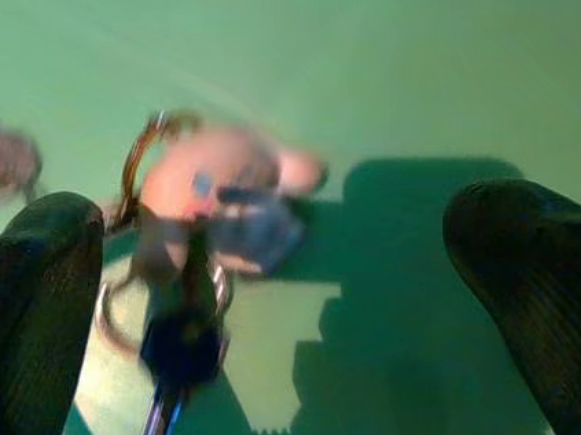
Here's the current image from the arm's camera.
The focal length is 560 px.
### In terms of distance from the camera, does pixel (21, 225) exceed pixel (283, 194)?
Nope

### Pick the nearer of pixel (276, 109) and pixel (480, 249).
Pixel (480, 249)

### Is it more than 30 cm from the camera to the pinkish fob @ (206, 177)?
Nope

### What distance is there between pixel (352, 74) and the pinkish fob @ (206, 177)?
5.2 cm

### Say the depth of pixel (532, 162).
15.3 cm

### Give me the depth of pixel (352, 74).
15.3 cm

### If you measured straight from pixel (283, 117) to pixel (532, 162) with a ruler, what would you get?
6.7 cm

